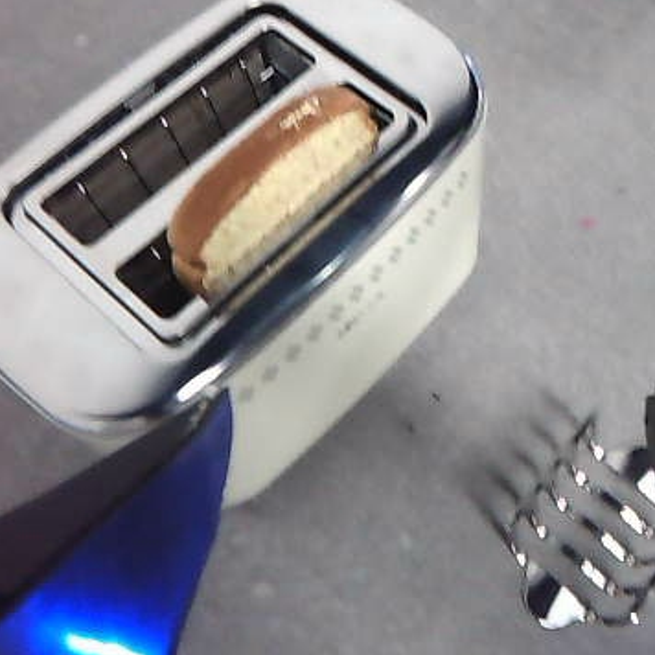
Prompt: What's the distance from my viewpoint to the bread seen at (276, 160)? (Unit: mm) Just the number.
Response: 335

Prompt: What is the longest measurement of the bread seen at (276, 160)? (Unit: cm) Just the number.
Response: 10.6

